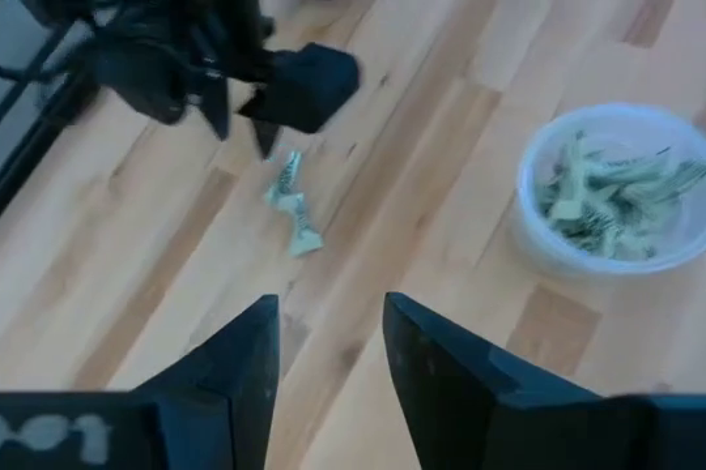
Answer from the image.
**Question:** Gripper needs to go left or right to reach the cup near (x=615, y=189)?
A) right
B) left
**Answer:** A) right

**Question:** What forward distance along the gripper's pointing direction separates the fingertips from the cup near (x=615, y=189)?
A) 17.1 centimeters
B) 8.0 centimeters
**Answer:** A) 17.1 centimeters

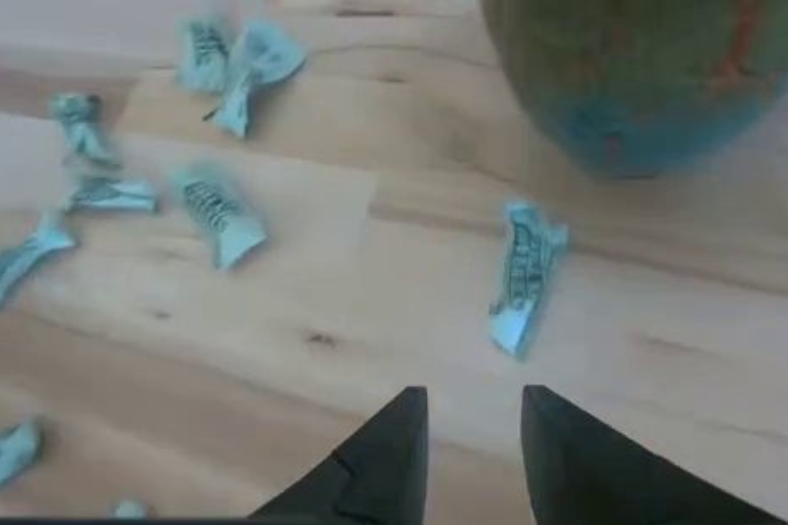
**Question:** Gripper needs to go left or right to reach the single sachet near (x=523, y=274)?
A) right
B) left
**Answer:** A) right

**Question:** What forward distance along the gripper's pointing direction separates the fingertips from the mug near (x=660, y=69)?
A) 4.4 centimeters
B) 2.6 centimeters
**Answer:** A) 4.4 centimeters

